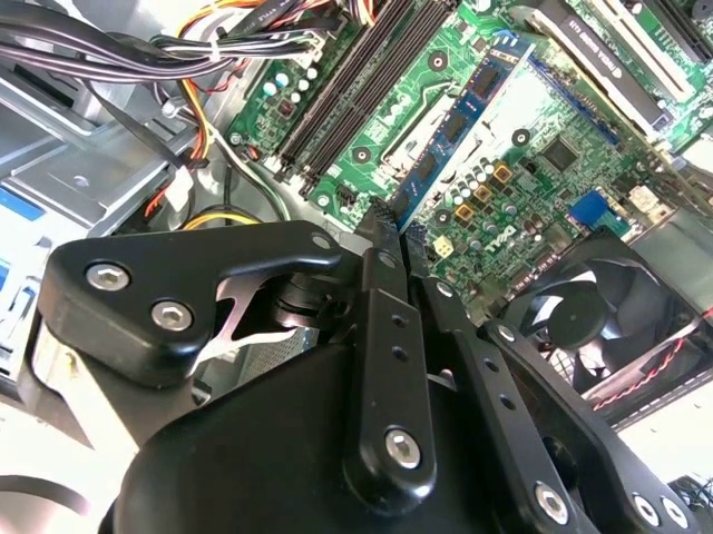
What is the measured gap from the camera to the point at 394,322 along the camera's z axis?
0.09 meters

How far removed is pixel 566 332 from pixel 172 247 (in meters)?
0.23

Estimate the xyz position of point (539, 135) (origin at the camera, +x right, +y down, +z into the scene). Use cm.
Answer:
(12.2, -8.5, 28.8)

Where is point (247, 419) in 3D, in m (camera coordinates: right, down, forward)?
(-0.016, 0.023, 0.065)

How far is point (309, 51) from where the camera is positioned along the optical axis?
242mm

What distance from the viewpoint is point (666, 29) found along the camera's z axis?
24.9 centimetres

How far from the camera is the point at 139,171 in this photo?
21.0 cm

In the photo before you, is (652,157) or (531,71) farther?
(531,71)

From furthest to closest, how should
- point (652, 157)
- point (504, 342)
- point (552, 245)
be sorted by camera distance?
1. point (552, 245)
2. point (652, 157)
3. point (504, 342)

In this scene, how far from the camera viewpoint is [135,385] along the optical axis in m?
0.07

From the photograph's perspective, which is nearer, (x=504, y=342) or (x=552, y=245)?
(x=504, y=342)

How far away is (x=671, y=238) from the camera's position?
0.855 ft

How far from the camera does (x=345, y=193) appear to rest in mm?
306

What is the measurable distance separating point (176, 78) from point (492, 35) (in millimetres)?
179

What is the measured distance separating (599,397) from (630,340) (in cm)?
3.2

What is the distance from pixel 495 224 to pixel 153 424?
0.947 feet

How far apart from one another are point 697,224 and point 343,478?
0.918 ft

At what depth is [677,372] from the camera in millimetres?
199

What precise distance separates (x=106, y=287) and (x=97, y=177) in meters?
0.14

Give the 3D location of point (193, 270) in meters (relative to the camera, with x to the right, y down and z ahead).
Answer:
(-0.031, 0.001, 0.085)

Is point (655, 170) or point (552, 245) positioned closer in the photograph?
point (655, 170)

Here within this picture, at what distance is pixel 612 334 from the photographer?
22.7cm

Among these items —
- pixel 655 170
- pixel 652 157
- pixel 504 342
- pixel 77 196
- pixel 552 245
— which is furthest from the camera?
pixel 552 245
